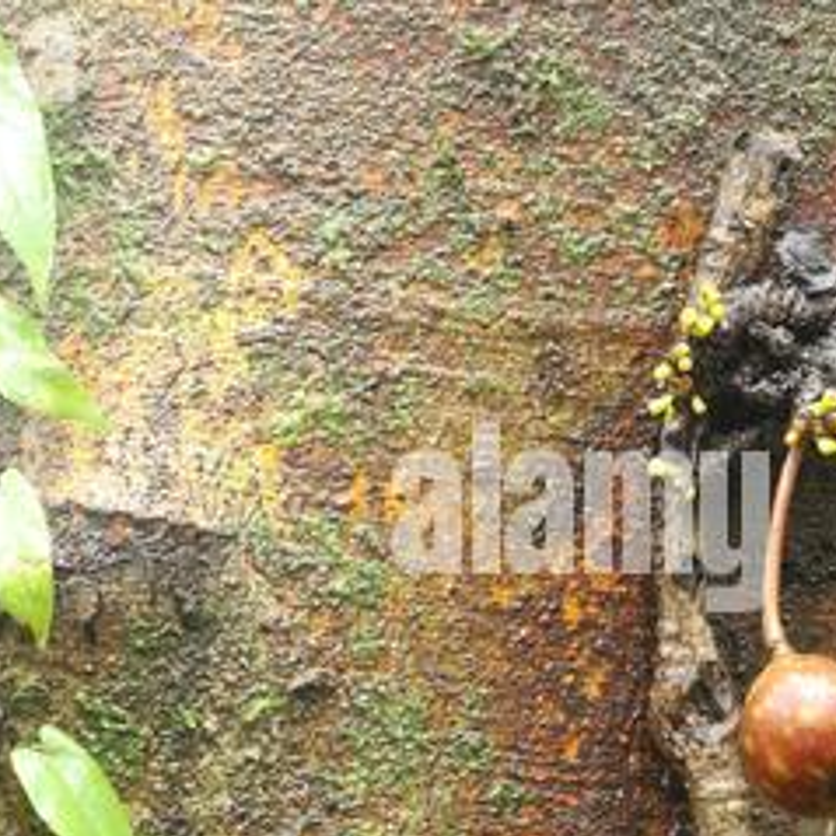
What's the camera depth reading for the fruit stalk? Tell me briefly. Its depth is about 51.4 centimetres.
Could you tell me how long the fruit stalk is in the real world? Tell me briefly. That's around 4.0 centimetres.
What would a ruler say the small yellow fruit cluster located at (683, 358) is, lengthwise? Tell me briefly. My estimate is 2.9 centimetres.
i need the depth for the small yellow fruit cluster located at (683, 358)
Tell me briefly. Its depth is about 52.2 centimetres.
